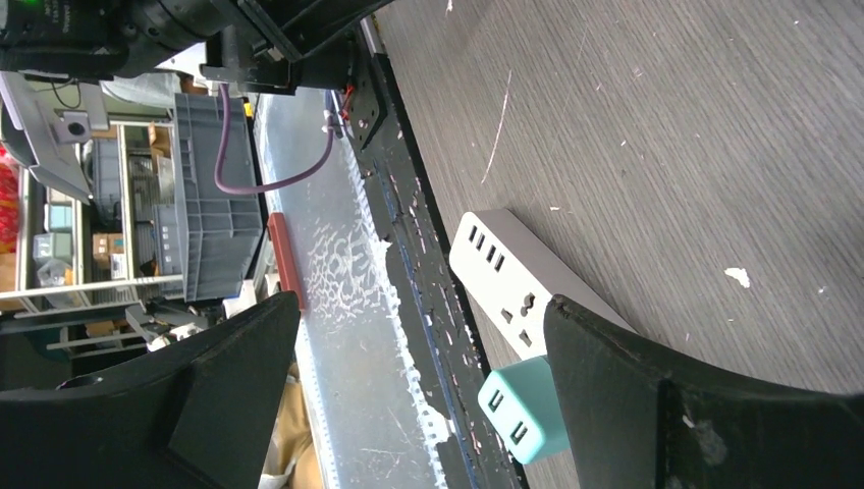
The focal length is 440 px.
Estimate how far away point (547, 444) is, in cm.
18.8
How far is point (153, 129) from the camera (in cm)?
394.5
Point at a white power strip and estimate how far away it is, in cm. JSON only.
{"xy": [511, 272], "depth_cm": 26.0}
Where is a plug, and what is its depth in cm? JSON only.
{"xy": [517, 397], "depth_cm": 19.7}
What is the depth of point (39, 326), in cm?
347.6
